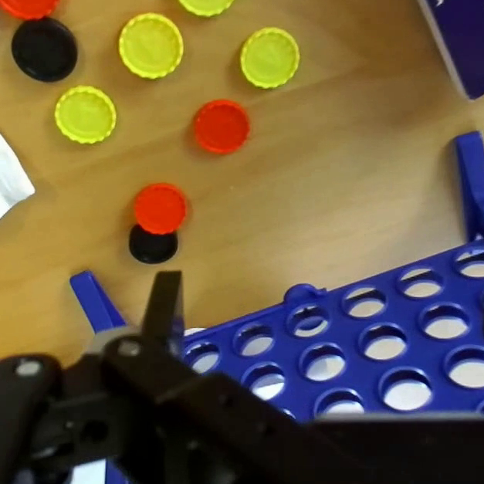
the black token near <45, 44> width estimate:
1.3 inches
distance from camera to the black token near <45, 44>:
11.2 inches
